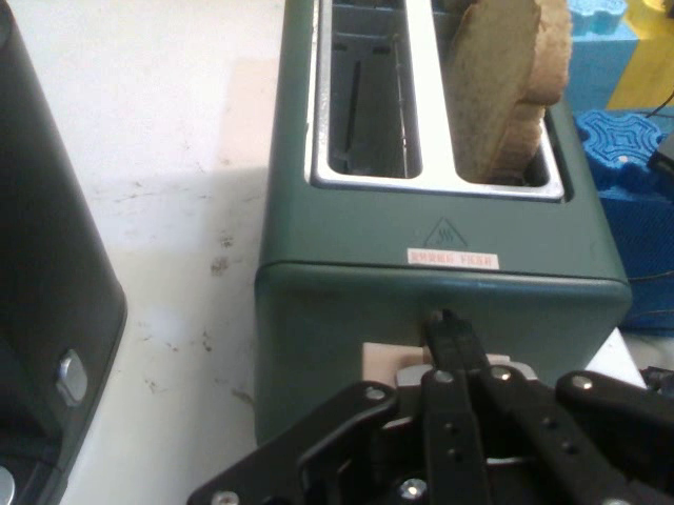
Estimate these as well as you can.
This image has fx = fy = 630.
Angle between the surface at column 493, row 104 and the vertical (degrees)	9°
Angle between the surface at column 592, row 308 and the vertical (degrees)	13°
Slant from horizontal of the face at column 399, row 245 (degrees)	2°
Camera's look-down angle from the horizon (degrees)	50°
